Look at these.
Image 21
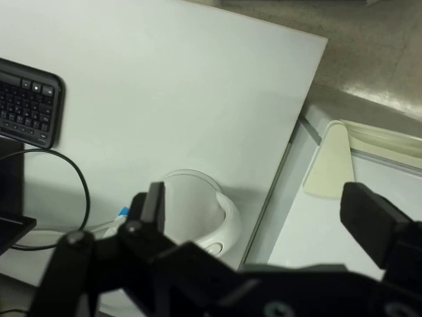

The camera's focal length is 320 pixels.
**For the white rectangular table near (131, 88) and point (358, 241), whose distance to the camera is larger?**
the white rectangular table near (131, 88)

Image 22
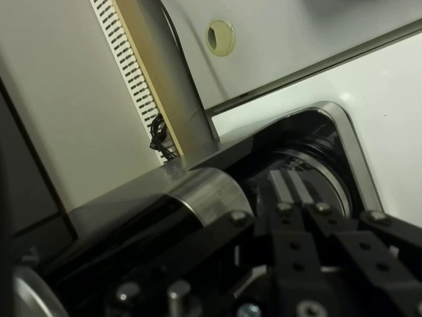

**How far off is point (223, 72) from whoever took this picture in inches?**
26.4 inches

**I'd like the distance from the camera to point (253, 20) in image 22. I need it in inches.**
23.6 inches

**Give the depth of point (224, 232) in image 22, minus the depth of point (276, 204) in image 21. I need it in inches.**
-21.5 inches

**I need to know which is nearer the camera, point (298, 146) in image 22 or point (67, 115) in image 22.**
point (298, 146) in image 22

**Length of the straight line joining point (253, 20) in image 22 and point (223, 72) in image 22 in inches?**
4.7 inches

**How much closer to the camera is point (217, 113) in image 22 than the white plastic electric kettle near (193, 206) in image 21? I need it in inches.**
3.4 inches

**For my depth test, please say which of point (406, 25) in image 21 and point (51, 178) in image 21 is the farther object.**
point (406, 25) in image 21

